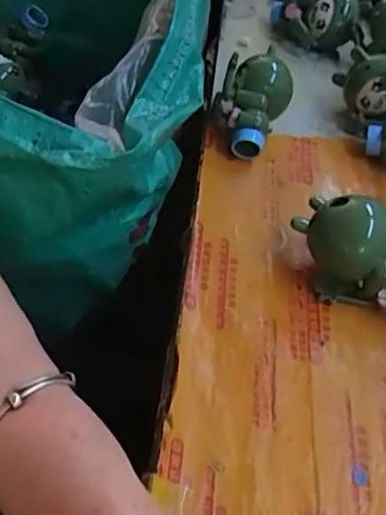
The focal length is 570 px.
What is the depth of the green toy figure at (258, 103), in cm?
48.9
